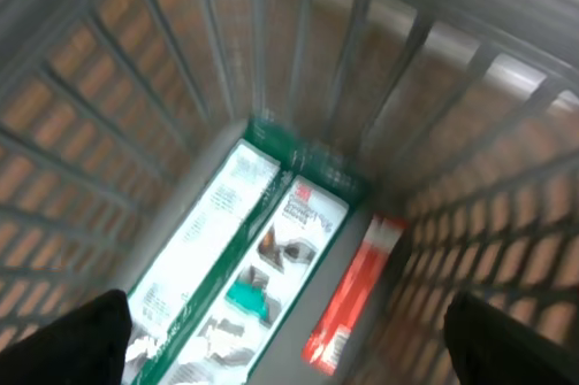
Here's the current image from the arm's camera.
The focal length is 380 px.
**Determine the displacement, expressed in the gripper frame, that brings the fingertips to the narrow red packet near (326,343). No need to be exact.**
0.04 m right, 0.21 m down and 0.17 m forward in the gripper frame.

